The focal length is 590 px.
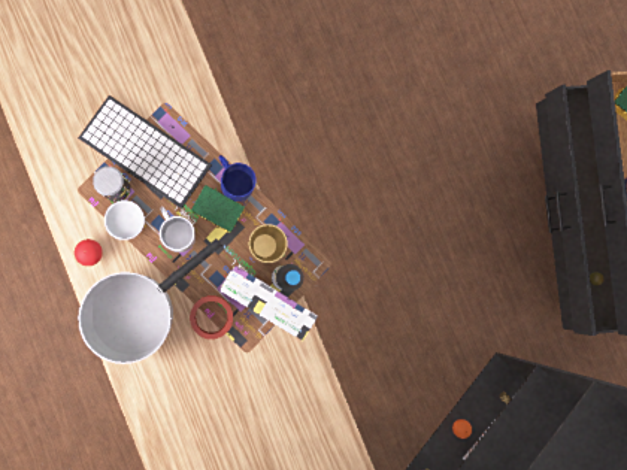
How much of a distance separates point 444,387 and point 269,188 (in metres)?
0.997

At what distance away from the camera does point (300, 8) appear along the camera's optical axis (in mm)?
2298

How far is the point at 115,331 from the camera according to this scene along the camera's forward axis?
135.8 centimetres

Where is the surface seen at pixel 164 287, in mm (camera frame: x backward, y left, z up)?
(-1275, 328, -116)

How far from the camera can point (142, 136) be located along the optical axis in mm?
1388

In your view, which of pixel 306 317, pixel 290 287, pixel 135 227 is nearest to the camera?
pixel 306 317

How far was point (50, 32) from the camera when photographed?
138.8 centimetres

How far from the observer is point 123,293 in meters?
1.368

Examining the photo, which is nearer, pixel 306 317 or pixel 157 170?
pixel 306 317

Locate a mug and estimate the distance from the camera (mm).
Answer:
(236,181), 1430 mm

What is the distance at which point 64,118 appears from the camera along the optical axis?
1.379 m

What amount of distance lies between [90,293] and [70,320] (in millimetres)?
913

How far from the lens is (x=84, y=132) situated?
1.370m

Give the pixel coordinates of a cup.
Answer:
[267,243]

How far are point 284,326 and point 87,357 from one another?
1247 mm

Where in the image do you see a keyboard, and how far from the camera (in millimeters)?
[145,151], 1390 millimeters

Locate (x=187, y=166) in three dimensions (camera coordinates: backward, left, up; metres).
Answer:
(-1.403, 0.305, 0.166)

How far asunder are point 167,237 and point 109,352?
30.0 centimetres

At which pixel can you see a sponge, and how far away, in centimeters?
(217, 209), 139.4 centimeters

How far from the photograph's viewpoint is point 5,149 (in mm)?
2080
